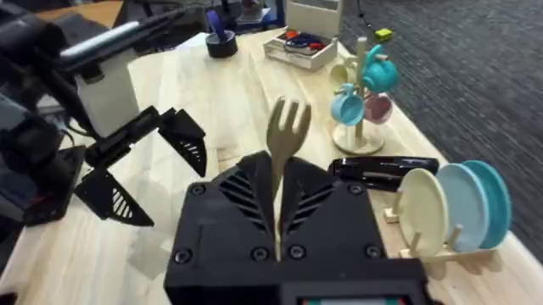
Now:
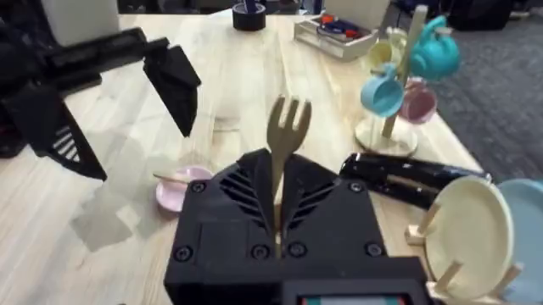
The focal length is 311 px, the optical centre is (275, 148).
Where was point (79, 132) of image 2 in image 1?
[126, 193]
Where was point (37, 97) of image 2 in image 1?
[97, 179]
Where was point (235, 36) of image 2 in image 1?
[213, 65]
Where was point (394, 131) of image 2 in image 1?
[364, 132]
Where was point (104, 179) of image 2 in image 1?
[152, 225]
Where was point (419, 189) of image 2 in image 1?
[390, 178]
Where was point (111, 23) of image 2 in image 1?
[133, 108]
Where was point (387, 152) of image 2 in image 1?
[361, 150]
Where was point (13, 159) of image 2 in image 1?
[62, 219]
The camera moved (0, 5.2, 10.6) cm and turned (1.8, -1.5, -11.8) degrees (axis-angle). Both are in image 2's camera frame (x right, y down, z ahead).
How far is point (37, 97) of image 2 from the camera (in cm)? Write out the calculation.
Same point in image 1: (97, 179)
Lens distortion: small
Without the rotation = (97, 179) rotated by (-1.8, 1.5, 11.8) degrees = (104, 152)
Parallax in x = 104 − 37 = 67 px
Pixels from centre = 104 − 275 = -171 px
Depth = (focal length × move right − pixels from centre × move ahead) ÷ parallax = (311 × 0 − (-171) × 10.6) ÷ 67 = (0 − (-1812.6)) ÷ 67 = 1812.6 ÷ 67 = 27.1 cm
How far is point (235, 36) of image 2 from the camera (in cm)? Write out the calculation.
Same point in image 1: (213, 65)
Lens distortion: small
Without the rotation = (213, 65) rotated by (-1.8, 1.5, 11.8) degrees = (239, 66)
Parallax in y = 66 − 36 = 30 px
Pixels from centre = 66 − 148 = -82 px
Depth = (focal length × move down − pixels from centre × move ahead) ÷ parallax = (311 × 5.2 − (-82) × 10.6) ÷ 30 = (1617.2 − (-869.2)) ÷ 30 = 2486.4 ÷ 30 = 82.9 cm
